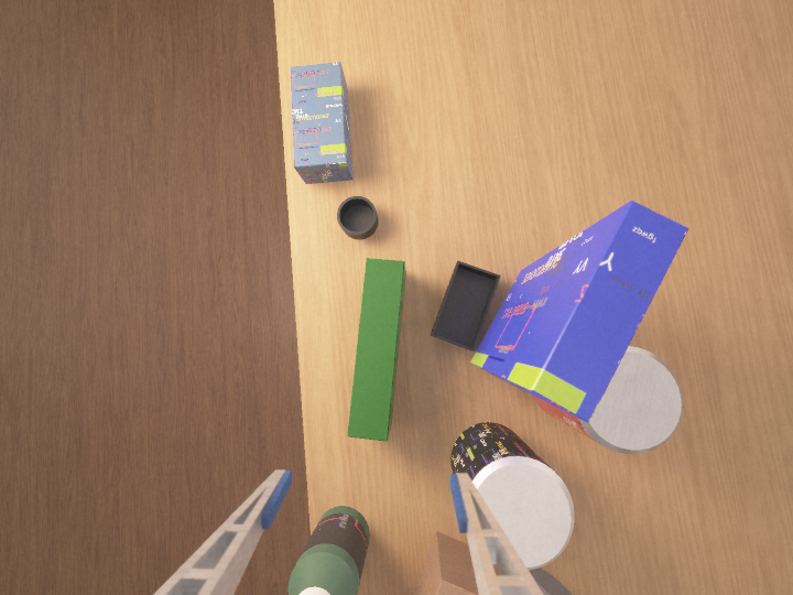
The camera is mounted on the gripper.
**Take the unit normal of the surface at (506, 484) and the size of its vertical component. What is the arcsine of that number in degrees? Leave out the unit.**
90

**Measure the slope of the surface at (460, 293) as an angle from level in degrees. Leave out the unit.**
0

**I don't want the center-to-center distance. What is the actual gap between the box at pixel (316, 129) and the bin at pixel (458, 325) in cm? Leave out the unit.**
14.4

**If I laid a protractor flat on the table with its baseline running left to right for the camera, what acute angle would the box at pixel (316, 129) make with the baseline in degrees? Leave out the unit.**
86

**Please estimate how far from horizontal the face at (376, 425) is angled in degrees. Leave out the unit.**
0

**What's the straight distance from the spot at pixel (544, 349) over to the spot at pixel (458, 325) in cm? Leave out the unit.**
18.3

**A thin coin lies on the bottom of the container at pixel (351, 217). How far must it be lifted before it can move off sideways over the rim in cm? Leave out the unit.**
1.8

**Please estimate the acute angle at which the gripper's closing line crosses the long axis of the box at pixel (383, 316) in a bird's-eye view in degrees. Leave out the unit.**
85

